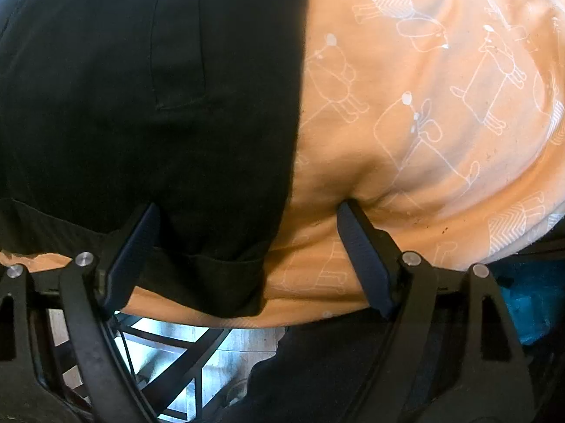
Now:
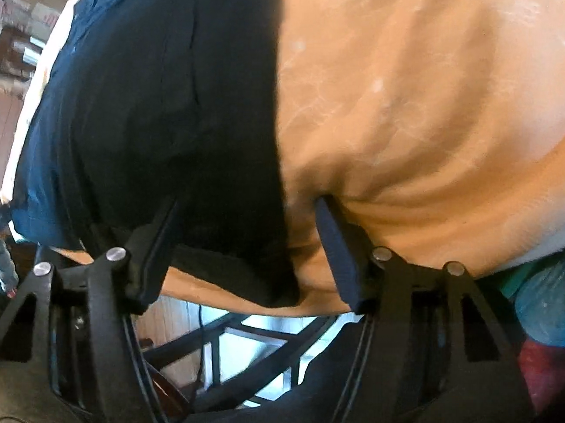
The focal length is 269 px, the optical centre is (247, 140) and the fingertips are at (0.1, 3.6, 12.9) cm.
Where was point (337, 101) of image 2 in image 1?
[367, 103]
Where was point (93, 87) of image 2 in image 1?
[39, 22]
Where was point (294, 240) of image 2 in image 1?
[276, 242]
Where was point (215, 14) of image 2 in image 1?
out of view
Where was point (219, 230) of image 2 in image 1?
[208, 225]
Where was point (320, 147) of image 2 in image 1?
[350, 144]
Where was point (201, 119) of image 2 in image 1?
[209, 83]
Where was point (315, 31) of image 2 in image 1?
[347, 32]
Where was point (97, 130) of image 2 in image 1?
[34, 70]
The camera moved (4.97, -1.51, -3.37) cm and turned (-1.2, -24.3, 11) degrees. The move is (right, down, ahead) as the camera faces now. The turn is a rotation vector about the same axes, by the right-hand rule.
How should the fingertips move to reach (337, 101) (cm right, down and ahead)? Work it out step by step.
Match in image 1: (367, 103)
Lens distortion: small
Without the rotation = (367, 103) rotated by (1.2, 24.3, -11) degrees = (534, 38)
Parallax in x = 534 - 337 = 197 px
Pixels from centre = 534 - 247 = 287 px
Depth = (focal length * move right - pixels from centre * move ahead) / parallax = (269 * 4.97 - 287 * (-3.37)) / 197 = (1336.93 - (-967.19)) / 197 = 2304.12 / 197 = 11.7 cm
Right of the camera ~ 4.1 cm
Down from the camera ~ -1.8 cm
From the fingertips = (right, down, depth) - fingertips = (4.1, -1.8, 11.7) - (0.1, 3.6, 12.9) = (4.0, -5.4, -1.2) cm
Between the fingers? no
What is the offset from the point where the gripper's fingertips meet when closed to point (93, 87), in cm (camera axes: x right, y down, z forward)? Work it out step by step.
Match in image 1: (39, 22)
Lens distortion: too large to triangulate
Depth by eye ~ 24.0 cm
Right of the camera ~ -15.8 cm
Down from the camera ~ -5.4 cm
From the fingertips = (right, down, depth) - fingertips = (-15.8, -5.4, 24.0) - (0.1, 3.6, 12.9) = (-15.9, -9.0, 11.1) cm
Between the fingers? no
